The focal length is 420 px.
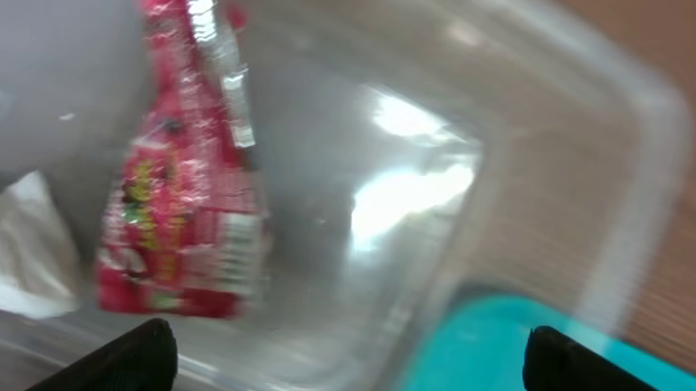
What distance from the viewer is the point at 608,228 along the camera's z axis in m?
0.23

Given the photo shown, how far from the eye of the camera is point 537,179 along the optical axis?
0.740 feet

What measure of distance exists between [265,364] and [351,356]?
4.3 cm

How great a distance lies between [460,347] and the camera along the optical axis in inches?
8.80

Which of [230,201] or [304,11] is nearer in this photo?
[230,201]

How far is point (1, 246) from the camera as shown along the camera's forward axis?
6.10 inches

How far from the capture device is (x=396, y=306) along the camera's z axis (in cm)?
21.7

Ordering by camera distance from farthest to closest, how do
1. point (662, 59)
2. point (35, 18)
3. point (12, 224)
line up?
point (662, 59), point (35, 18), point (12, 224)

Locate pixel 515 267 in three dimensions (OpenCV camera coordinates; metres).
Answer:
(0.090, 0.039, 0.227)

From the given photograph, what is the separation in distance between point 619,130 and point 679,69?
0.168 feet

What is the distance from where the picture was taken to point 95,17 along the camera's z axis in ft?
0.61

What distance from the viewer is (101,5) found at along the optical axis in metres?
0.19

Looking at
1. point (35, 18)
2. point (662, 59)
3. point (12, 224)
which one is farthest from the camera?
point (662, 59)

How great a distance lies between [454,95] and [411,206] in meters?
0.06

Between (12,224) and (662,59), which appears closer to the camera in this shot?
(12,224)

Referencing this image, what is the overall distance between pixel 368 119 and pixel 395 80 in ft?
0.08

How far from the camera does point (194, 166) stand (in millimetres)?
168

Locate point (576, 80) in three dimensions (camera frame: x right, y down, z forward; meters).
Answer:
(0.123, -0.062, 0.225)

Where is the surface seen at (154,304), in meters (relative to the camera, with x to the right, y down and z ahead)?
(-0.077, 0.043, 0.169)

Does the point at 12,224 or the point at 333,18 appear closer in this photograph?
the point at 12,224

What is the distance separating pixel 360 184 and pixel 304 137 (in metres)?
0.04

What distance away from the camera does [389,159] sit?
0.695 feet

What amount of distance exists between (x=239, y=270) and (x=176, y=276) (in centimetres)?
2.5
